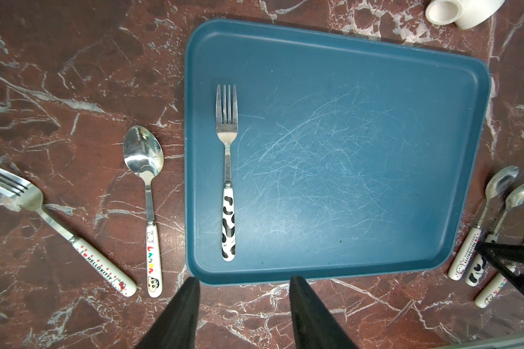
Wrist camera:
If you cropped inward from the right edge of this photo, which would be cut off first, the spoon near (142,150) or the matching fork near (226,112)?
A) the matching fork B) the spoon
A) the matching fork
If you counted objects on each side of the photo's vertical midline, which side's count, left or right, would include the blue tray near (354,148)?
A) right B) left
A) right
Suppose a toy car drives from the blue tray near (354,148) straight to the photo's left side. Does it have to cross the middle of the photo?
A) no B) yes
B) yes
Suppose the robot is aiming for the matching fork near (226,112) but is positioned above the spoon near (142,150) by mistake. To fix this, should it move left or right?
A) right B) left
A) right
